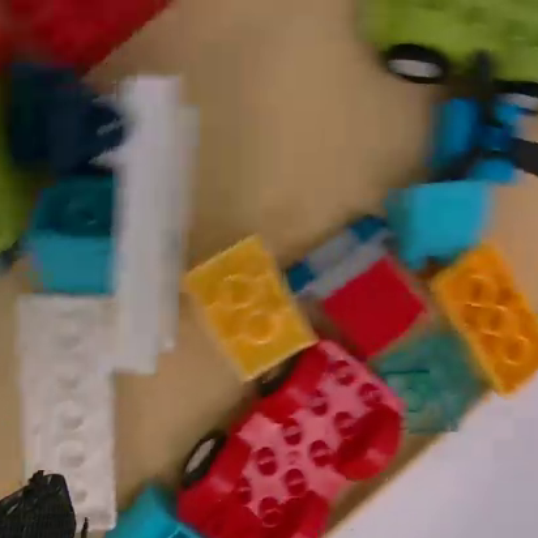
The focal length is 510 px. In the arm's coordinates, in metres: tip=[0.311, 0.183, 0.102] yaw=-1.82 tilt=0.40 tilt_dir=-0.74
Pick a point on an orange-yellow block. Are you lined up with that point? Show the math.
Orange-yellow block: pixel (495, 317)
Spot straight below the gripper: (263, 377)
Gap right in the picture ≈ 0.101 m
Gap up in the picture ≈ 0.021 m
Picture right, in the arm's axes = (cos(yaw), sin(yaw)) = (cos(-1.82), sin(-1.82)) = (-0.247, -0.969)
Picture up, in the arm's axes = (-sin(yaw), cos(yaw)) = (0.969, -0.247)
Move = gap right × picture right + gap up × picture up = 0.101 × (-0.247, -0.969) + 0.021 × (0.969, -0.247) = (-0.005, -0.103) m
New position = tip + move = (0.311, 0.183) + (-0.005, -0.103) = (0.306, 0.080) m
Distance to move = √((-0.005)² + (-0.103)²) = 0.103 m
Lined up (within 0.02 m)? 0.103 ≥ 0.02, so no
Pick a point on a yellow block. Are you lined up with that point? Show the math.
Yellow block: pixel (250, 306)
Spot straight below the gripper: (263, 377)
Gap right in the picture ≈ -0.005 m
Gap up in the picture ≈ 0.028 m
Picture right, in the arm's axes = (cos(yaw), sin(yaw)) = (cos(-1.82), sin(-1.82)) = (-0.247, -0.969)
Picture up, in the arm's axes = (-sin(yaw), cos(yaw)) = (0.969, -0.247)
Move = gap right × picture right + gap up × picture up = -0.005 × (-0.247, -0.969) + 0.028 × (0.969, -0.247) = (0.028, -0.002) m
New position = tip + move = (0.311, 0.183) + (0.028, -0.002) = (0.339, 0.181) m
Distance to move = √(0.028² + (-0.002)²) = 0.028 m
Lined up (within 0.02 m)? 0.028 ≥ 0.02, so no
